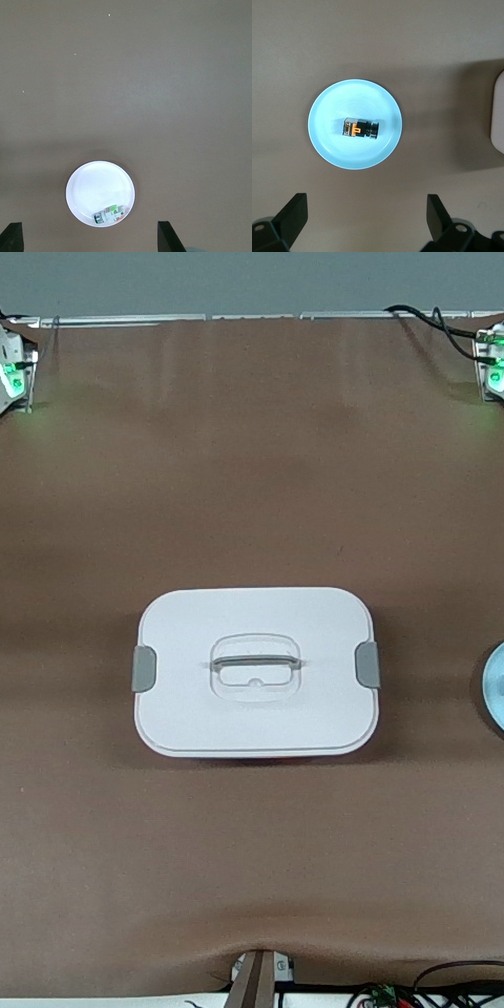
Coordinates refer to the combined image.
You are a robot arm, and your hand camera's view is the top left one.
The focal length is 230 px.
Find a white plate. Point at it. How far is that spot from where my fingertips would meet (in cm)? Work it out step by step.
Where the fingertips would meet: at (90, 226), depth ≈ 16.4 cm
White plate: at (86, 194), depth ≈ 62.0 cm
Ahead = object depth - fingertip depth = 62.0 - 16.4 = 45.6 cm
Right of the fingertips ≈ -4.0 cm
Down from the fingertips ≈ 8.1 cm
Straight-line distance = √(ahead² + right² + down²) = √(45.6² + (-4.0)² + 8.1²) = 46.5 cm
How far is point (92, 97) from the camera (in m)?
0.594
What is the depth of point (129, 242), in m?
0.643
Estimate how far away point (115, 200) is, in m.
0.619
